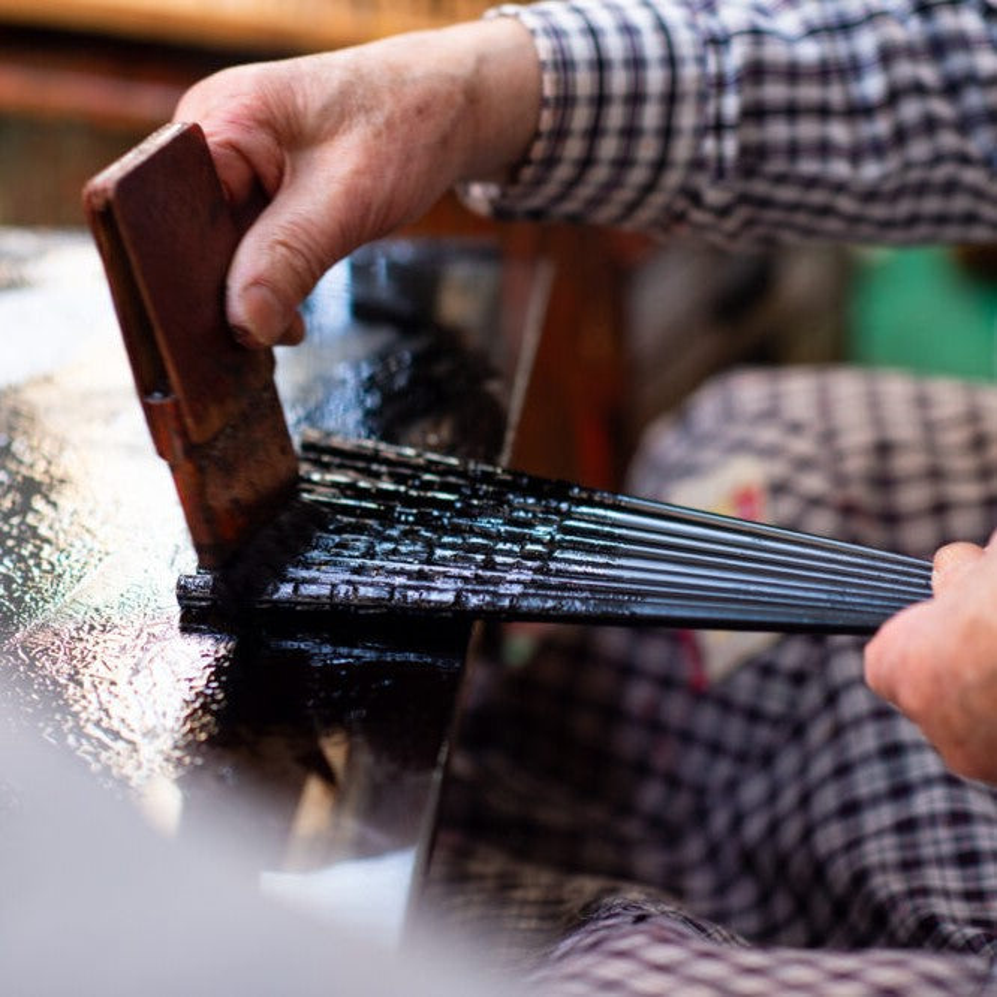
### Checking: how far is the bundle of chopsticks from my camera right now in centimeters?
Approx. 42.4 centimeters.

